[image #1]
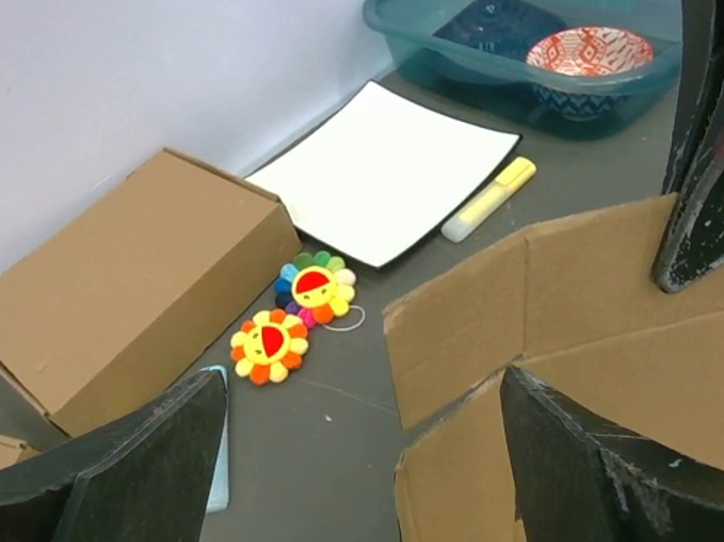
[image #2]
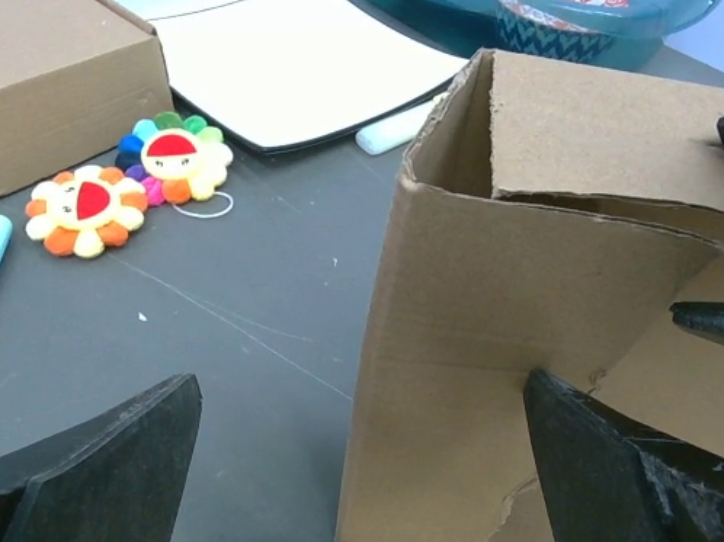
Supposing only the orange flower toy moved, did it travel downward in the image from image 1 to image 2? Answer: no
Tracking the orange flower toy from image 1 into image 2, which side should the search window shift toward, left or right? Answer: left
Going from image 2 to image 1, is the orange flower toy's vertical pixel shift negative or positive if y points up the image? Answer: negative
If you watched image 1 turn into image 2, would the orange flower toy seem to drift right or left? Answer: left
